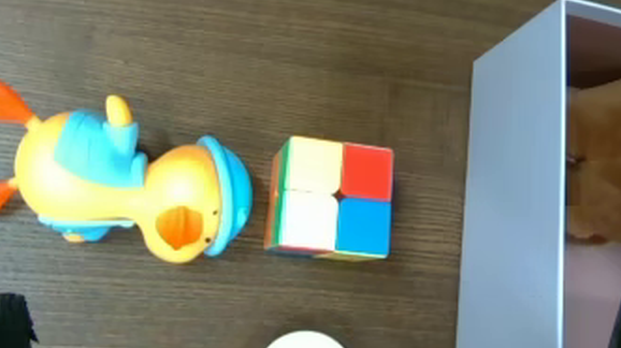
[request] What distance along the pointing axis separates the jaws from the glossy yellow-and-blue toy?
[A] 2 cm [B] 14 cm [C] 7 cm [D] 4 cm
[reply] B
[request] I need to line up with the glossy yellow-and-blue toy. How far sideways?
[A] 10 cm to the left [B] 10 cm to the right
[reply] A
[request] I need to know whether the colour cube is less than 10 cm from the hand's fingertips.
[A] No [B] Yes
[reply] A
